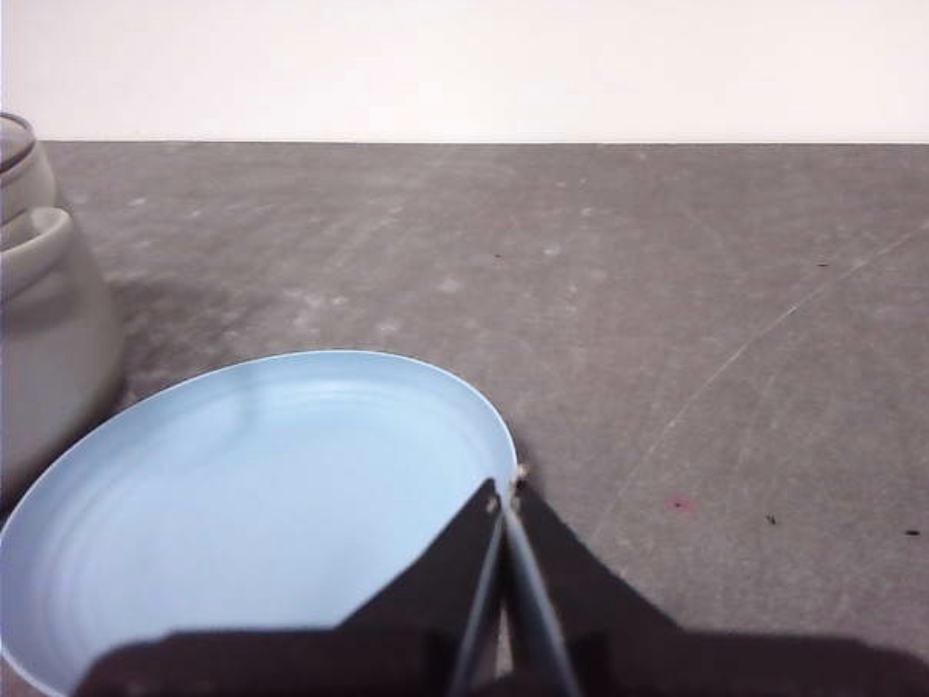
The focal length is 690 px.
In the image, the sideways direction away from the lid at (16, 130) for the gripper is right.
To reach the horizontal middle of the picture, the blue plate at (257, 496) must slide right.
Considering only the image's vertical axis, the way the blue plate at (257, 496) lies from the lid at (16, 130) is down.
